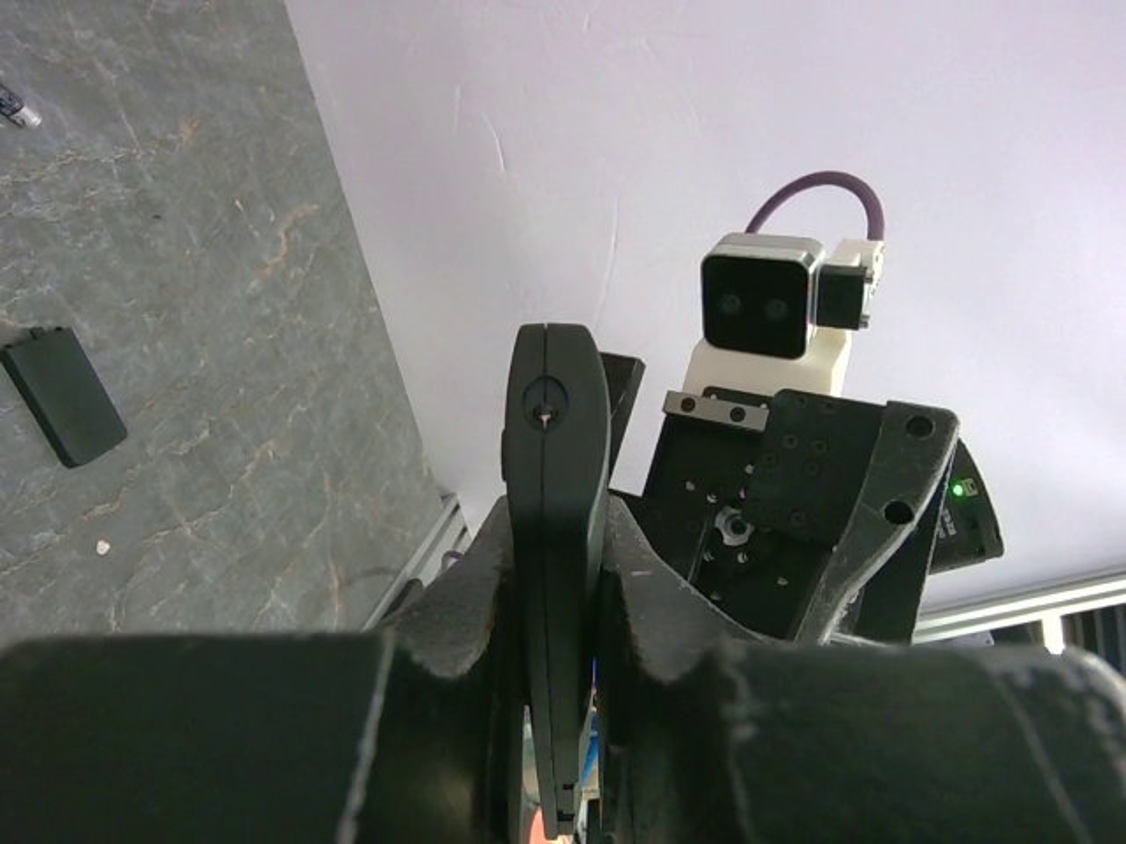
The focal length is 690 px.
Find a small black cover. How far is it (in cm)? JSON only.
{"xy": [53, 373], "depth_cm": 29.6}
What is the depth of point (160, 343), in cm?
37.6
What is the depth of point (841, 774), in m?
0.030
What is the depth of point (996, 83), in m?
0.707
